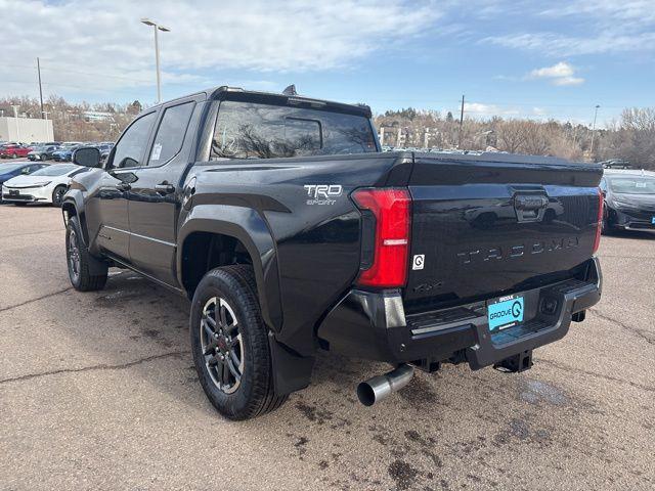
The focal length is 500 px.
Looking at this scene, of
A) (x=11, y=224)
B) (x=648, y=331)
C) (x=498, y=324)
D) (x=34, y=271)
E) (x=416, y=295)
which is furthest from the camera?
(x=11, y=224)

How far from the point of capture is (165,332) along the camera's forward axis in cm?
454

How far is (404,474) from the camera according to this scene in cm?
256

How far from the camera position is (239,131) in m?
3.69

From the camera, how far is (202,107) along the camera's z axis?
3.61m

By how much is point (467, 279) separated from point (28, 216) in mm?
14415

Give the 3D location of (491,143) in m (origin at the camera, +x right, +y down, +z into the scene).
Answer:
(15.46, -9.58, 47.38)

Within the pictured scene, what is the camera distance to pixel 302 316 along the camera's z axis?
2453mm

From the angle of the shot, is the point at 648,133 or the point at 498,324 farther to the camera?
the point at 648,133

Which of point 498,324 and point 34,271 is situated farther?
point 34,271

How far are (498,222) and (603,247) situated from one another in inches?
350

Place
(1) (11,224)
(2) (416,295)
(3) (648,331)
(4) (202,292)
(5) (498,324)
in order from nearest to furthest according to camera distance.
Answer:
(2) (416,295) < (5) (498,324) < (4) (202,292) < (3) (648,331) < (1) (11,224)

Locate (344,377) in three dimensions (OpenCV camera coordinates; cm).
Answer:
(12, 96, 366)

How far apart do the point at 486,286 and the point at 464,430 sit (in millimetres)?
995

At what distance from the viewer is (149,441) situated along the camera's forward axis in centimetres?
280

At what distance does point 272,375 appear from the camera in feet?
8.89

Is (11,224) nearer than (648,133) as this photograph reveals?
Yes

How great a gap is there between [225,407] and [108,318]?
8.06 feet

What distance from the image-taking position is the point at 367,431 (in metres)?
2.96

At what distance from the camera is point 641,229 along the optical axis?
471 inches

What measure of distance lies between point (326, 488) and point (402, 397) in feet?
3.58

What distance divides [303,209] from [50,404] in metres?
2.14

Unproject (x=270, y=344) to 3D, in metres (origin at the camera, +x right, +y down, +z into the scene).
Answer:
(-0.30, 0.53, 2.69)
